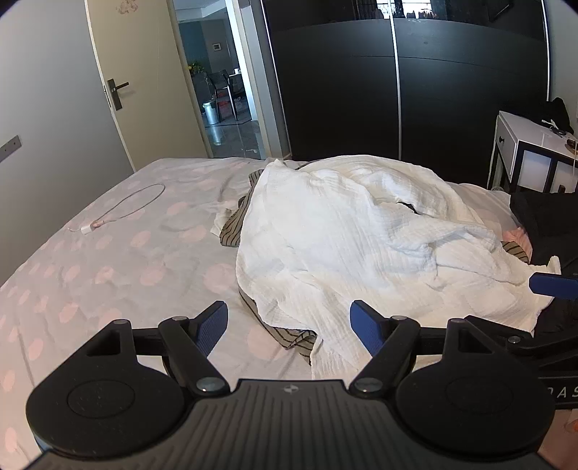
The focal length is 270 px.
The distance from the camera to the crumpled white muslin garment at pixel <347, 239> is 38 centimeters.
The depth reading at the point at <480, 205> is 56 centimeters.
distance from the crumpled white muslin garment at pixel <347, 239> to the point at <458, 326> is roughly 30 centimeters
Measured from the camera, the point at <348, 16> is 127 centimeters away.
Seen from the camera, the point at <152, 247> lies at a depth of 63 centimeters.
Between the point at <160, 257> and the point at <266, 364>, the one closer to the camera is the point at <266, 364>.
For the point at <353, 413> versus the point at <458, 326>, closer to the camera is the point at <353, 413>.
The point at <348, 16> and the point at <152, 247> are 178 centimeters apart.
